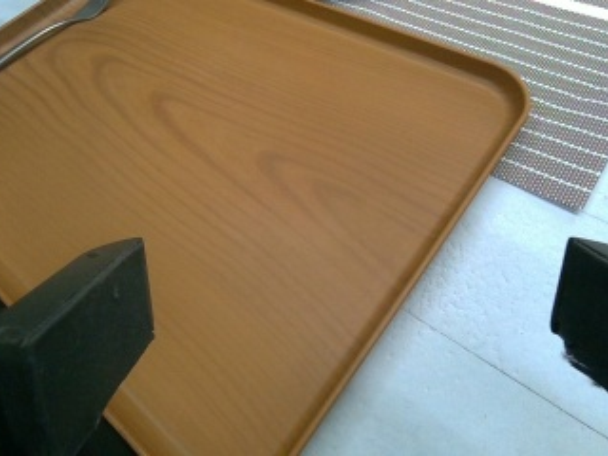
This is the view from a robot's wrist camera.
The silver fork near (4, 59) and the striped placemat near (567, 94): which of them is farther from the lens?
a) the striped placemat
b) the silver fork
b) the silver fork
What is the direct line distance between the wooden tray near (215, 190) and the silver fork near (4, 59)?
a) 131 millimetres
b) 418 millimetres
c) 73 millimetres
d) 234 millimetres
d) 234 millimetres
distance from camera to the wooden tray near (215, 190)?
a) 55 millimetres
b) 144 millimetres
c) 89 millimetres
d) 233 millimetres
d) 233 millimetres
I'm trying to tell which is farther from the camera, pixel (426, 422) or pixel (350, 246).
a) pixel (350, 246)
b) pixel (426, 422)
a) pixel (350, 246)
